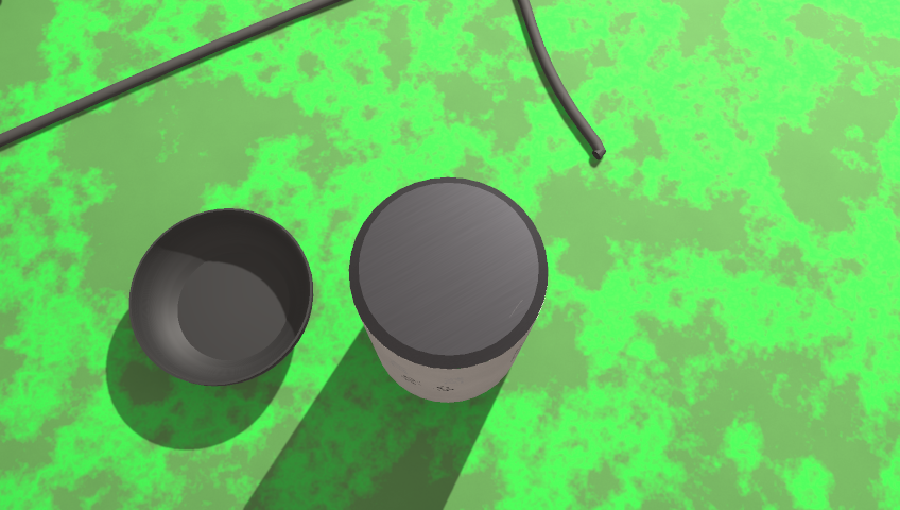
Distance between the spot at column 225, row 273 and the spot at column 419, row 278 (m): 0.149
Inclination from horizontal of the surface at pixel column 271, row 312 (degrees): 0
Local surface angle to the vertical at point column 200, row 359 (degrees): 56
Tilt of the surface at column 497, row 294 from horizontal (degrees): 0
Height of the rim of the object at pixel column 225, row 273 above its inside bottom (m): 0.023
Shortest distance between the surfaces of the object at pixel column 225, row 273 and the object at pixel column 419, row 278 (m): 0.028
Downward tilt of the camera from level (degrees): 72
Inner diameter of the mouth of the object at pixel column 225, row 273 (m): 0.084
